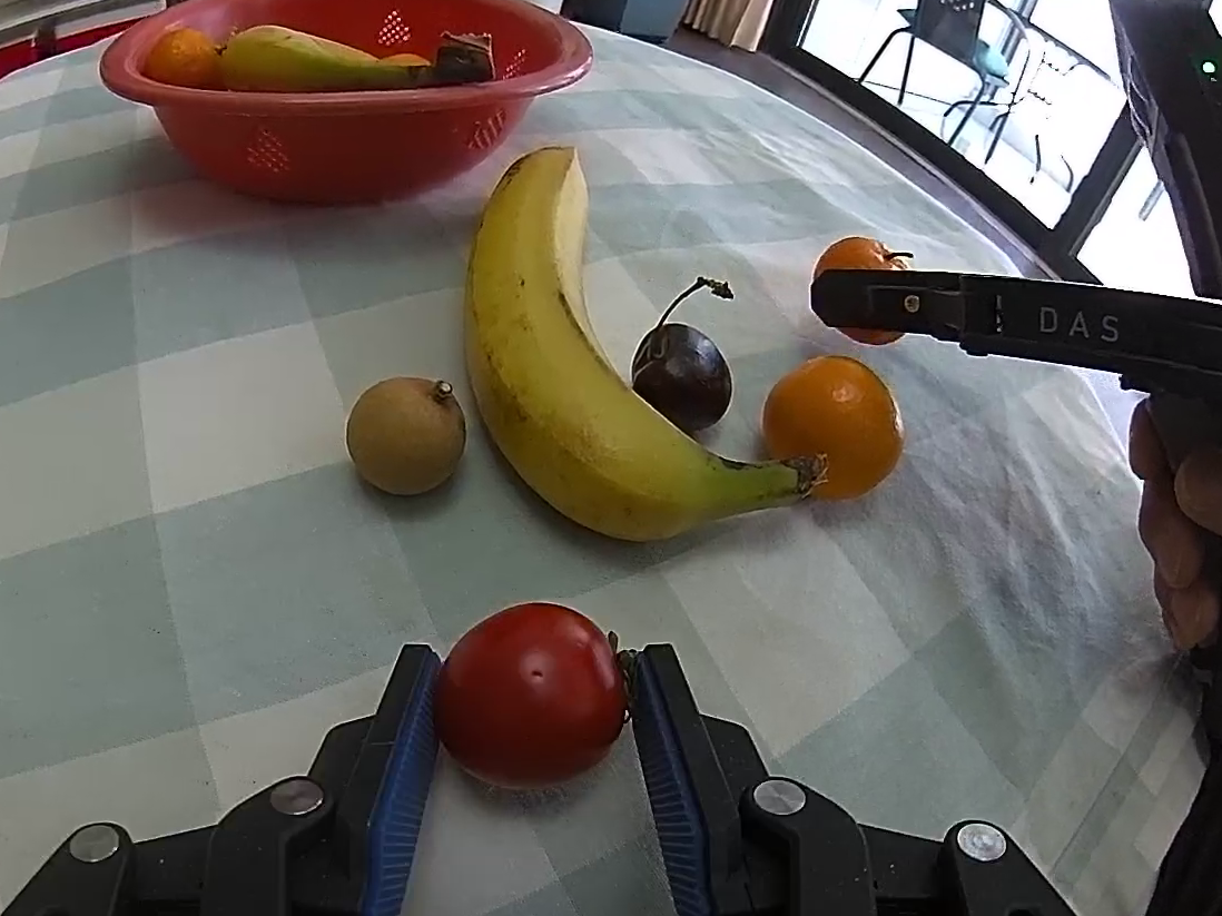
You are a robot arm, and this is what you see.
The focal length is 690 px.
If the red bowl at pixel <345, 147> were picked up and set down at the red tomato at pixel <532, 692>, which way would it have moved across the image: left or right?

right

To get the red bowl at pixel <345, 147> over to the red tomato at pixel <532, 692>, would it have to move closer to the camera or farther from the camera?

closer

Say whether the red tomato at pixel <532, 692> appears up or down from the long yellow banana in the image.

down

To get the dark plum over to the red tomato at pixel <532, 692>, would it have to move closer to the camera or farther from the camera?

closer

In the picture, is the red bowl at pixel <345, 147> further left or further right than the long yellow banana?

left

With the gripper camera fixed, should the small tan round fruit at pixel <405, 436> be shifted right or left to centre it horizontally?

right

